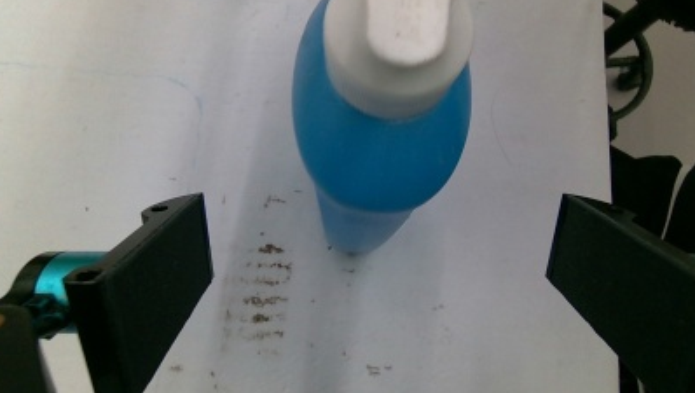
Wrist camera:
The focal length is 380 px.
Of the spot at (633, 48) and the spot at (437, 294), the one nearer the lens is the spot at (437, 294).
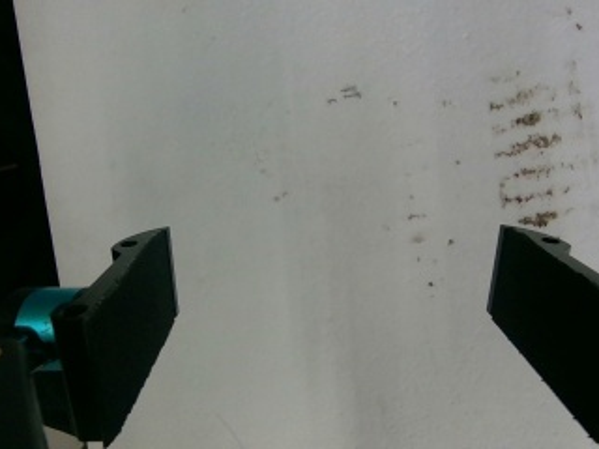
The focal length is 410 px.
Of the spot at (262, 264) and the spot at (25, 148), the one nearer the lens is the spot at (262, 264).
